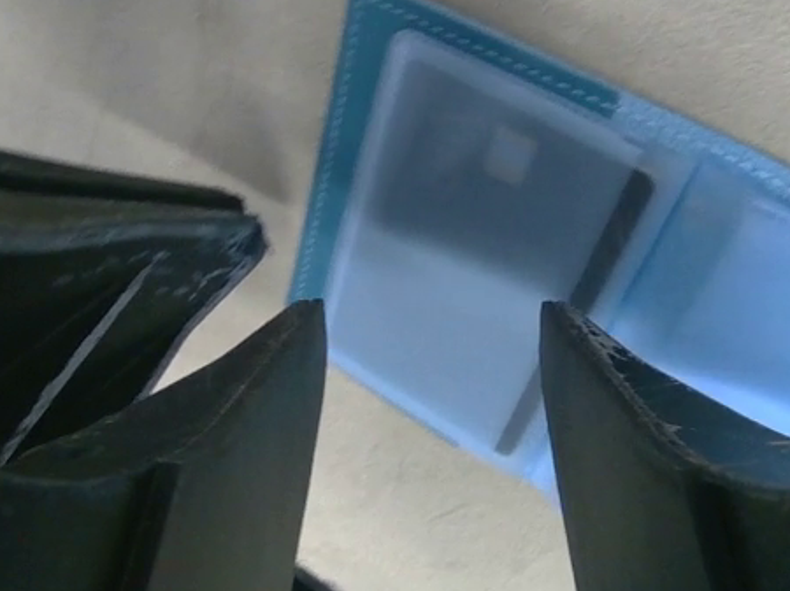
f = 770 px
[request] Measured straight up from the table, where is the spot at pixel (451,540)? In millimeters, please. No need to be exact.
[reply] around 0 millimetres
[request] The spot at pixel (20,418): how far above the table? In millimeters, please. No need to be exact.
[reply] around 84 millimetres
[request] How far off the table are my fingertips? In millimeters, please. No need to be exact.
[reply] around 31 millimetres
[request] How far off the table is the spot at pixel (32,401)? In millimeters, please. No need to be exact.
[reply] around 81 millimetres
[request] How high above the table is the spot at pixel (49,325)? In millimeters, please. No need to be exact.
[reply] around 74 millimetres
